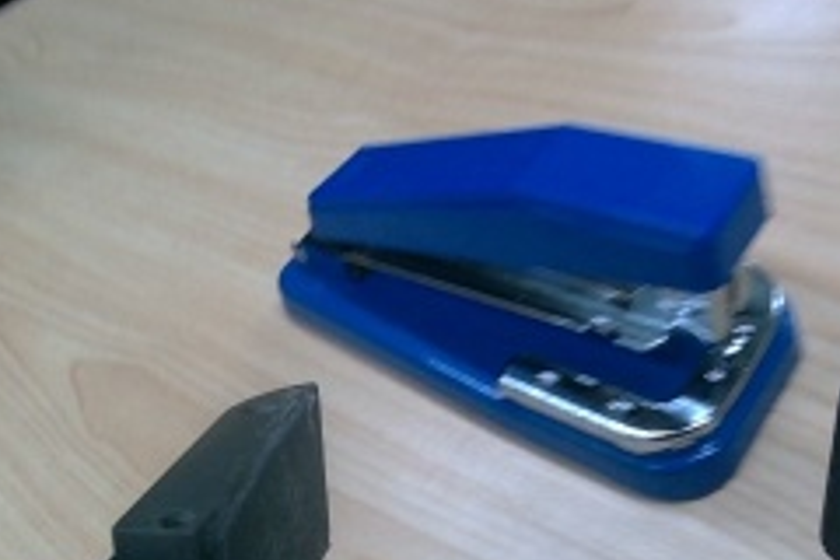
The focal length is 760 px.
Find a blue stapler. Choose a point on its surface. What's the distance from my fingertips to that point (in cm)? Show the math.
Where the fingertips would meet: pixel (576, 439), depth: about 11.2 cm
Blue stapler: pixel (516, 257), depth: about 15.2 cm
Ahead = object depth - fingertip depth = 15.2 - 11.2 = 4.0 cm
Right of the fingertips: about -0.9 cm
Down from the fingertips: about -3.4 cm
Straight-line distance = sqrt(ahead^2 + right^2 + down^2) = sqrt(4.0^2 + (-0.9)^2 + (-3.4)^2) = 5.3 cm
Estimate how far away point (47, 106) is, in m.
0.34
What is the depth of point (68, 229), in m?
0.27
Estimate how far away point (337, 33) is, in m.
0.33
